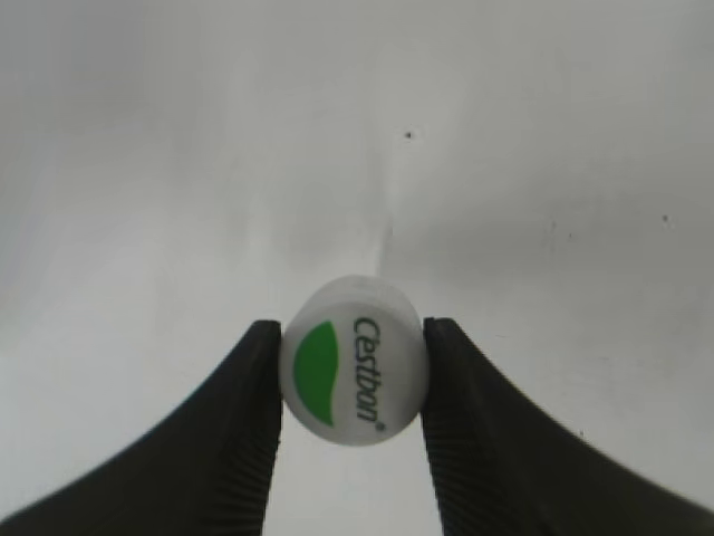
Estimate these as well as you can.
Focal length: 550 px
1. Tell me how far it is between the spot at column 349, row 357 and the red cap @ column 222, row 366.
No red cap in this image.
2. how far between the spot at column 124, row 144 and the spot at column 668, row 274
0.144 metres.
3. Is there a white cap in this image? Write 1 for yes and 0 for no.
1
